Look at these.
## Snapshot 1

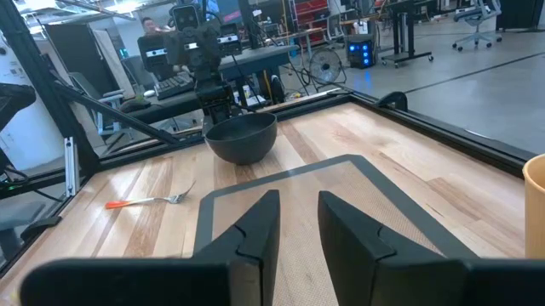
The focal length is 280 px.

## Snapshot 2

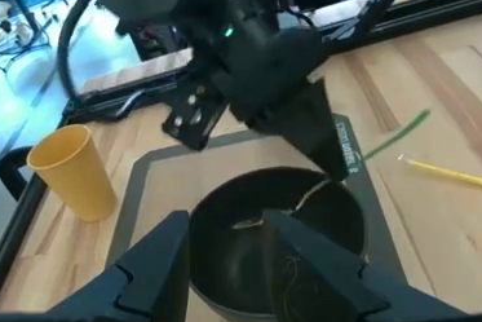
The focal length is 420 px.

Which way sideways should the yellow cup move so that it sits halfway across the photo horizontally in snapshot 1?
Left
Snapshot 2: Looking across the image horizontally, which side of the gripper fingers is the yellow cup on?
Left
